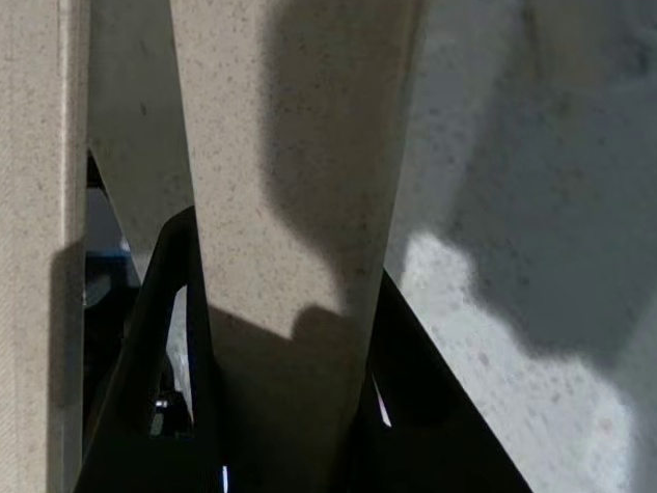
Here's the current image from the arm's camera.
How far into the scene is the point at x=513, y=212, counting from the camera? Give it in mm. 290 millimetres.
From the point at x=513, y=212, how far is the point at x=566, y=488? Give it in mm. 142 millimetres.
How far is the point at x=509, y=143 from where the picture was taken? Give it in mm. 279 millimetres.
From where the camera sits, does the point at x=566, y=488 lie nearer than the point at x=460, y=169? No.
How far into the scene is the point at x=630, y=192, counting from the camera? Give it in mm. 292 millimetres.
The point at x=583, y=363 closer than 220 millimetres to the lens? No.
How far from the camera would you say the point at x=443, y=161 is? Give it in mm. 278 millimetres.
